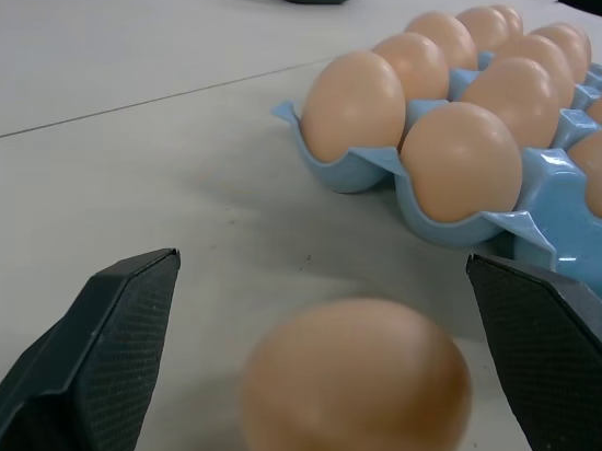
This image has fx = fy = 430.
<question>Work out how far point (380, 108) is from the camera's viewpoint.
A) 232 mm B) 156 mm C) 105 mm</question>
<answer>B</answer>
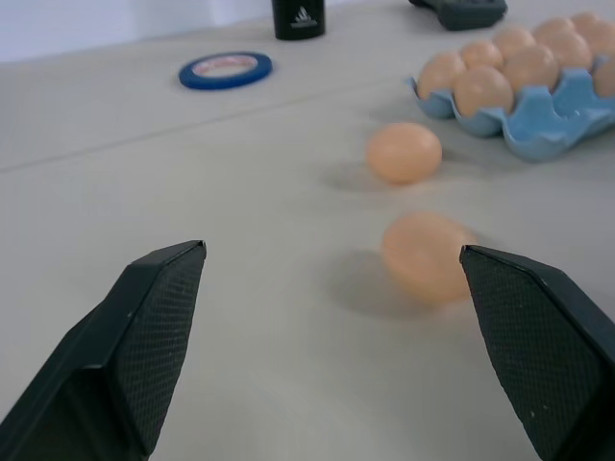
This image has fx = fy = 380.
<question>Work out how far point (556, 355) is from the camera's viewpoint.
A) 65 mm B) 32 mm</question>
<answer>A</answer>
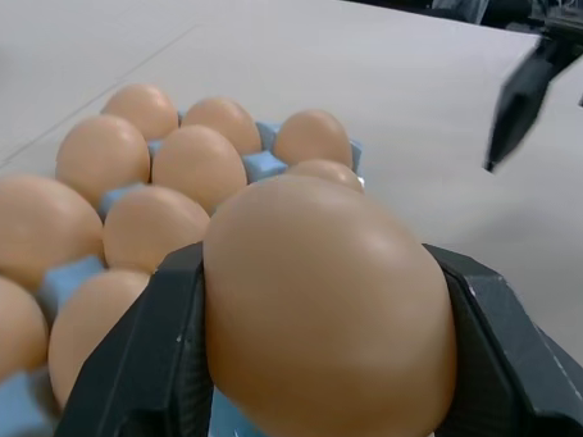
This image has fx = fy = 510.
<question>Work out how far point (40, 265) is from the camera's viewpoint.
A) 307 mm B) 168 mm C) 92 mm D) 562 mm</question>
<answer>B</answer>
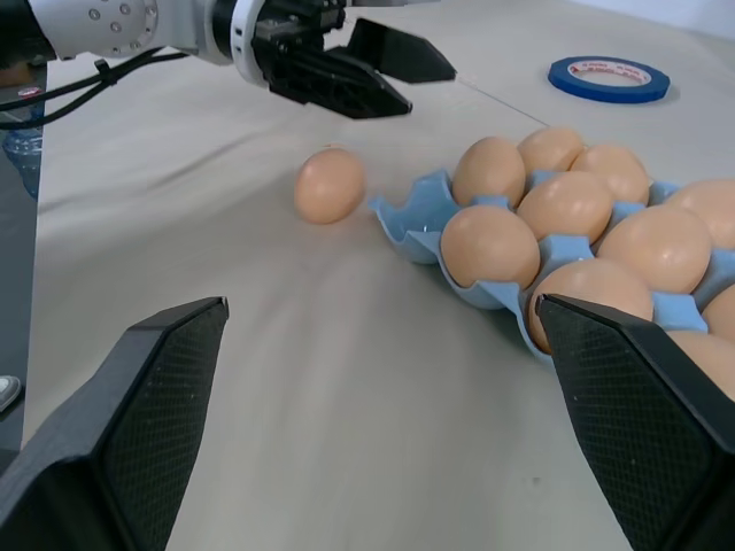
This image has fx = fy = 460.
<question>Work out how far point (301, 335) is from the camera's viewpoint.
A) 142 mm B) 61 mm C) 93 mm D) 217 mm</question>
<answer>D</answer>
